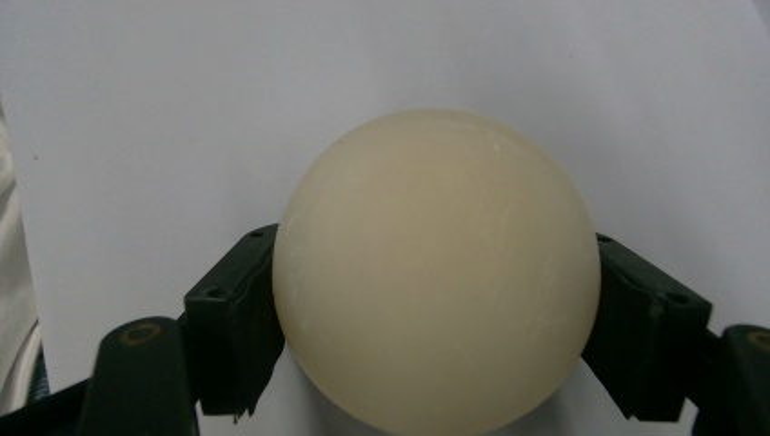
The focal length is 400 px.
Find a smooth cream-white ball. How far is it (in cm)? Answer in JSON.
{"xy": [436, 258], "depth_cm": 6.6}
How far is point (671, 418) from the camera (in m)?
0.07
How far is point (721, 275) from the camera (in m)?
0.11
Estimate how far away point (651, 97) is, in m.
0.12
